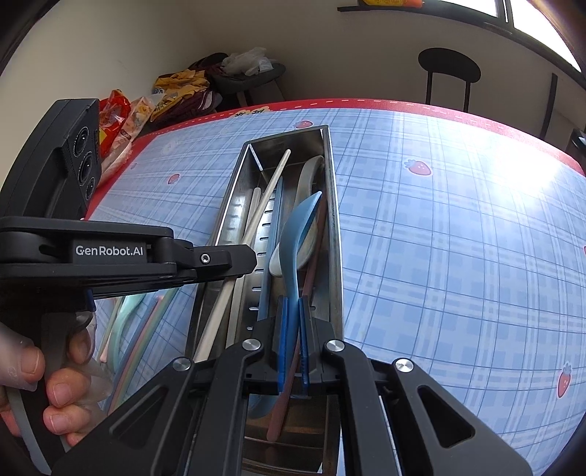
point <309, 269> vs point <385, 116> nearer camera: Point <309, 269>.
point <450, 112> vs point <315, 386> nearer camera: Point <315, 386>.
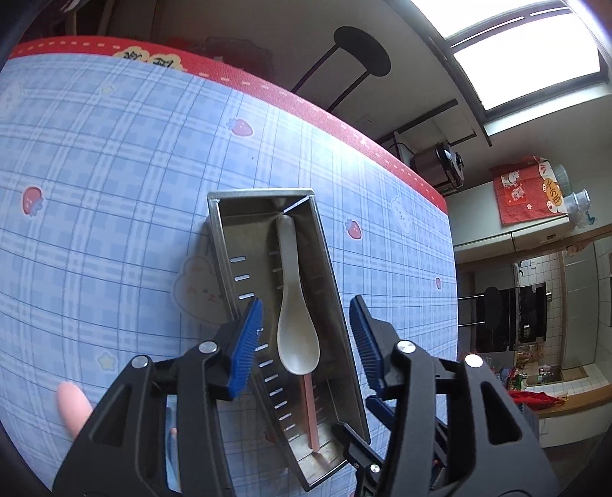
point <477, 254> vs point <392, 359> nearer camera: Point <392, 359>.
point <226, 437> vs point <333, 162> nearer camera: Point <226, 437>.
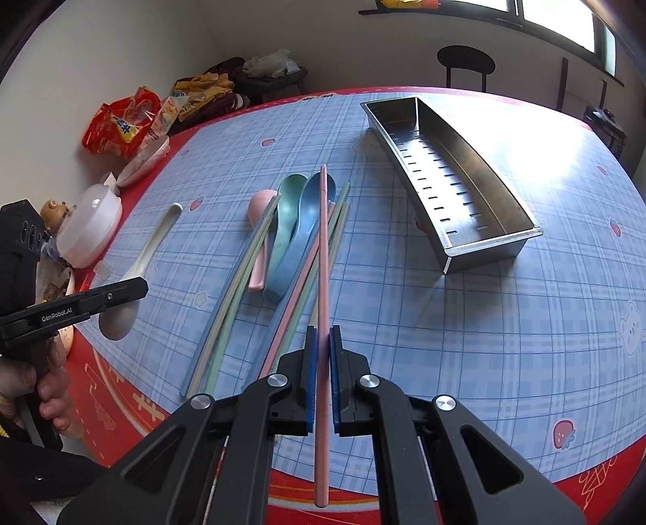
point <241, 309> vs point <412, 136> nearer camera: Point <241, 309>.
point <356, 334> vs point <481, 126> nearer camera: Point <356, 334>.
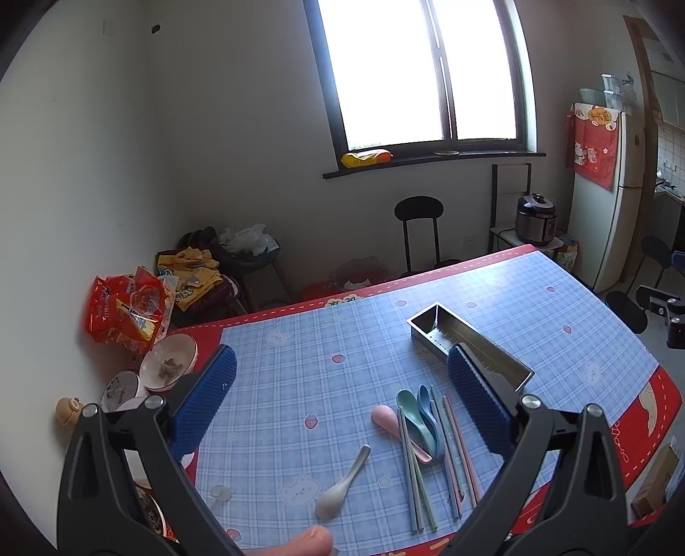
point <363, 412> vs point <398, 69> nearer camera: Point <363, 412>.
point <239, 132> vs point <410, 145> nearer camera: Point <239, 132>.
